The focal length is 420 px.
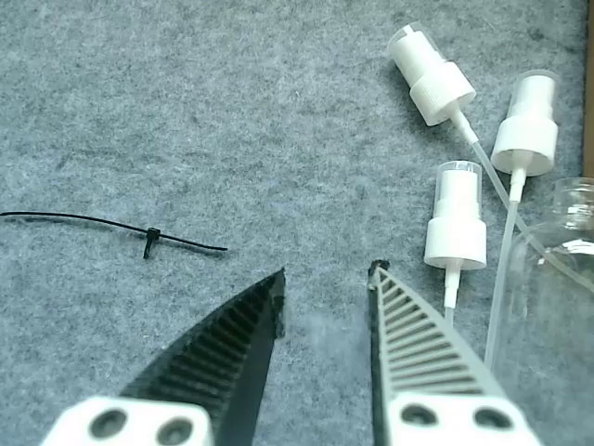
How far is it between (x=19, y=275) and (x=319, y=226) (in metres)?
0.139

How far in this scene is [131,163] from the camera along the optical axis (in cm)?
20.0

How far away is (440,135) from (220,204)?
4.09 inches

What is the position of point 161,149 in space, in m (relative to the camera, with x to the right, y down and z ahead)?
(-0.064, -0.035, 0.200)

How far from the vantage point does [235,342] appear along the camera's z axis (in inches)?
4.13

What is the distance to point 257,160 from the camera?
19.4 centimetres

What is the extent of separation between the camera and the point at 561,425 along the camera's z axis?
157 mm

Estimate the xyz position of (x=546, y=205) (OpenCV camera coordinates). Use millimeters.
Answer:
(105, -7, 177)

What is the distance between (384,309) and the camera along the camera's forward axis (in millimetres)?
116

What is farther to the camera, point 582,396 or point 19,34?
point 19,34

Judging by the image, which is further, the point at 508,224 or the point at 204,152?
the point at 204,152

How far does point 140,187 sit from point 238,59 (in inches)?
3.10

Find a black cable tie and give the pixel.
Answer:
(122, 226)

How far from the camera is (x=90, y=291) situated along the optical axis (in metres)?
0.186

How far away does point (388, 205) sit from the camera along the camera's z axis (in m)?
0.183

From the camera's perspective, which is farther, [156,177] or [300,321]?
[156,177]

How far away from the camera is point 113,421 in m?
0.076

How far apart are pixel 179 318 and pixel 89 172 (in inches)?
3.29
